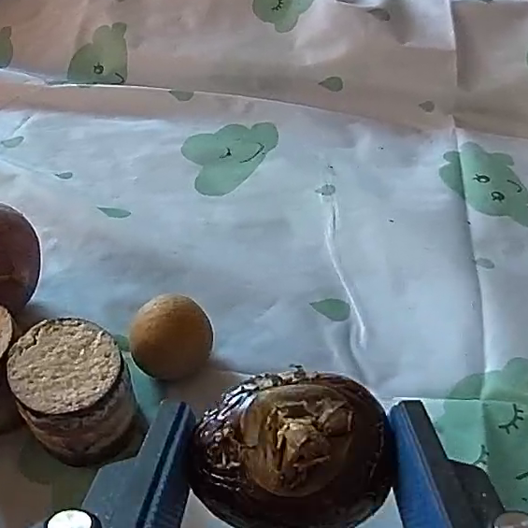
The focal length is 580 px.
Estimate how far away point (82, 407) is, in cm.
13.3
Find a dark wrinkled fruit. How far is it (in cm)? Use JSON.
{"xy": [292, 456], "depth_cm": 10.0}
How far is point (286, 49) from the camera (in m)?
0.32
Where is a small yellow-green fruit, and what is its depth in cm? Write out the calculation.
Position in the image: (168, 330)
Opposite edges: (170, 294), (170, 380)
Size in the image = 380 - 294 = 86 px
Real size ≈ 2.6 cm
Depth = focal length · real size / size in the image = 580 · 2.6 / 86 = 17.5 cm
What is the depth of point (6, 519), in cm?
13.4
